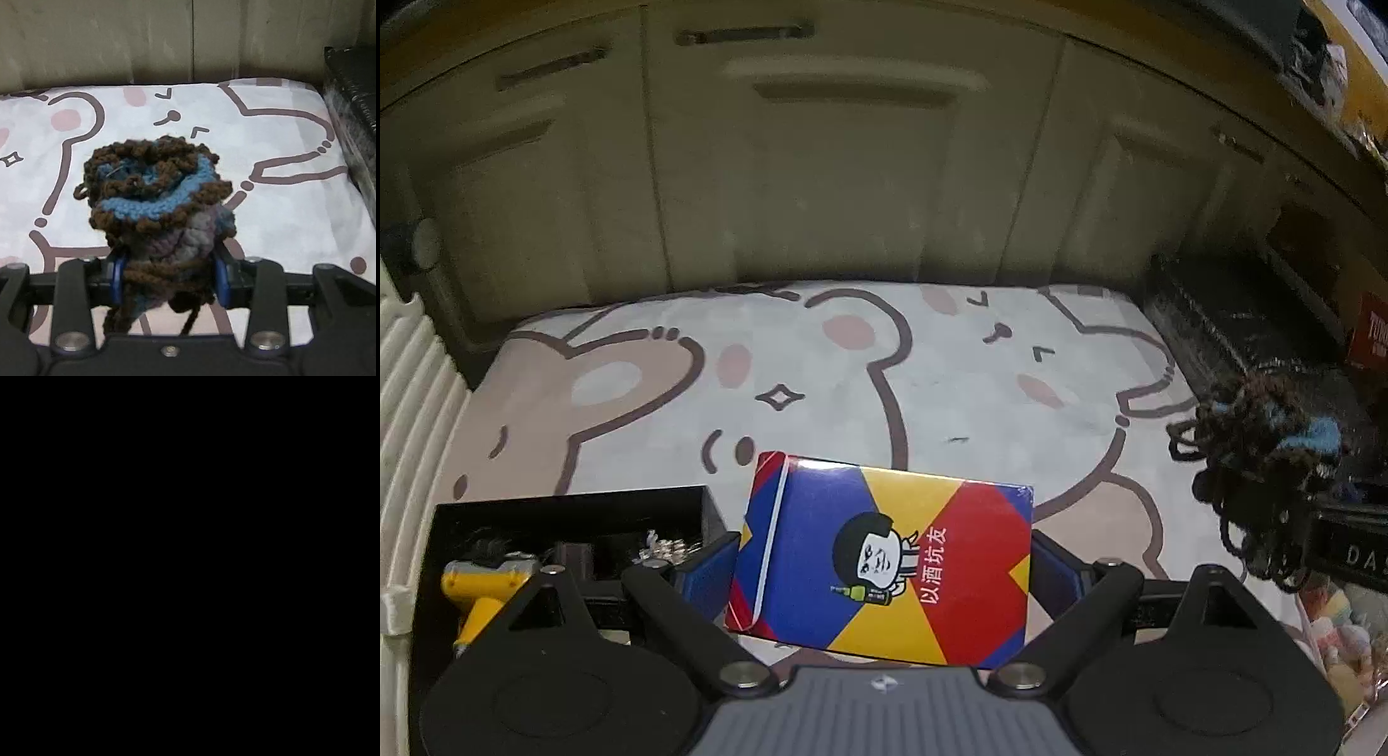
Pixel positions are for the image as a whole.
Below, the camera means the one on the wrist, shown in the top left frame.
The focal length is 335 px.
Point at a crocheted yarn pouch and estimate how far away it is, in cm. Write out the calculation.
Location: (155, 193)
Opposite edges: (147, 139), (165, 303)
Size in the image = sqrt((165 - 147)**2 + (303 - 139)**2) = 165 px
Actual size ~ 6.5 cm
Distance = focal length * actual size / size in the image = 335 * 6.5 / 165 = 13.2 cm
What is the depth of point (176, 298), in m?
0.12
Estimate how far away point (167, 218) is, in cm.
11.0
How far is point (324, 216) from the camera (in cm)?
32.9
